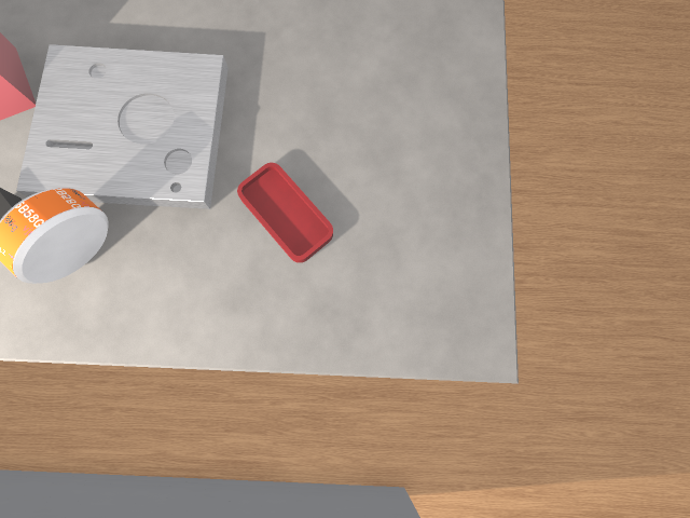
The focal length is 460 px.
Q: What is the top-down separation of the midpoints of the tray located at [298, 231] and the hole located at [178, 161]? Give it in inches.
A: 4.4
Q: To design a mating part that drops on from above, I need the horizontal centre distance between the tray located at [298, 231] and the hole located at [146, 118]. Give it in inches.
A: 6.4
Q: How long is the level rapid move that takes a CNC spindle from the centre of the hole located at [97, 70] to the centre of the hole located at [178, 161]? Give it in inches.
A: 5.1
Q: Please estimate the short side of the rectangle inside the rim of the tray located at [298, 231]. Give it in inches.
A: 1.6
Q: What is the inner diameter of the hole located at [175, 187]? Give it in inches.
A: 0.4
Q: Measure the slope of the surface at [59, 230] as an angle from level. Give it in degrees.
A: 89
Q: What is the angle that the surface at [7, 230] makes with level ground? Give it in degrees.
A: 17
